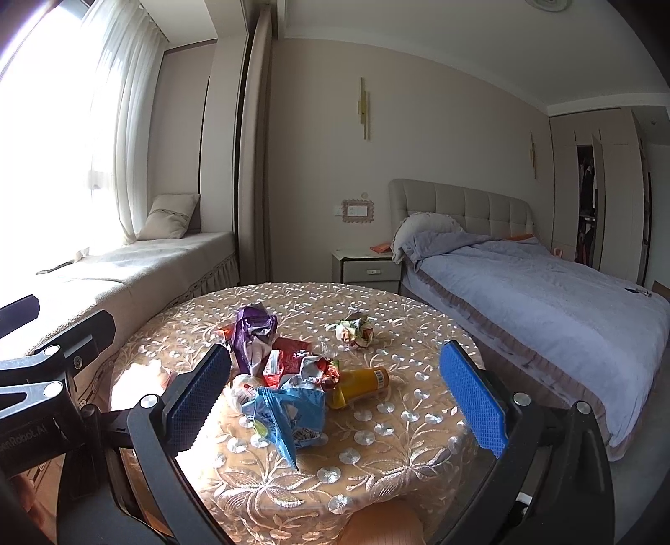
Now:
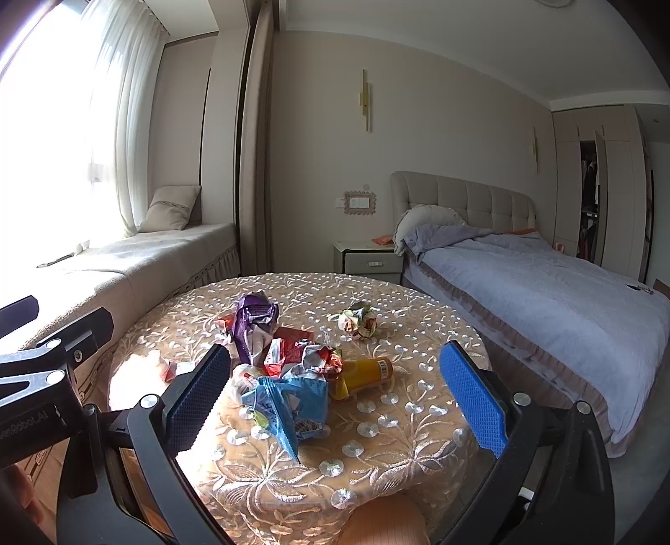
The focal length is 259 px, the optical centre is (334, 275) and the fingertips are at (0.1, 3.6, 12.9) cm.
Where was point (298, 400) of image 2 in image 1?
[296, 410]
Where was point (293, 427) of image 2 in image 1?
[291, 436]
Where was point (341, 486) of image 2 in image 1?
[338, 493]
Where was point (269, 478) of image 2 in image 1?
[268, 485]
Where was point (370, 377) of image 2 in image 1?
[367, 386]
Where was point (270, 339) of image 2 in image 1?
[269, 350]
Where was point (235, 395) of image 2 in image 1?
[235, 404]
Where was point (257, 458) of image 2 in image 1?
[257, 466]
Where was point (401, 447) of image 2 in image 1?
[397, 455]
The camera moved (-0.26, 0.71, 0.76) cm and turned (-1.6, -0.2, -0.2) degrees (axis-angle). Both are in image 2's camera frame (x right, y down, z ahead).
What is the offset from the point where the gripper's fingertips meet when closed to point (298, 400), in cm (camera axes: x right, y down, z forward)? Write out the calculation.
In image 1: (296, 410)
Lens distortion: too large to triangulate
Estimated depth ≈ 22.1 cm
Right of the camera ≈ -3.4 cm
Down from the camera ≈ 11.7 cm
Offset = (right, down, depth) - fingertips = (-3.4, 11.7, 22.1) - (0.1, 3.6, 12.9) = (-3.5, 8.1, 9.2) cm
If I closed now, would that point be between the fingertips? no
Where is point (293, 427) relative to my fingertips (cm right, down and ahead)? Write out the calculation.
In image 1: (291, 436)
Lens distortion: too large to triangulate
Estimated depth ≈ 20.8 cm
Right of the camera ≈ -3.8 cm
Down from the camera ≈ 14.1 cm
Offset = (right, down, depth) - fingertips = (-3.8, 14.1, 20.8) - (0.1, 3.6, 12.9) = (-3.9, 10.5, 7.9) cm
If I closed now, would that point be between the fingertips? no
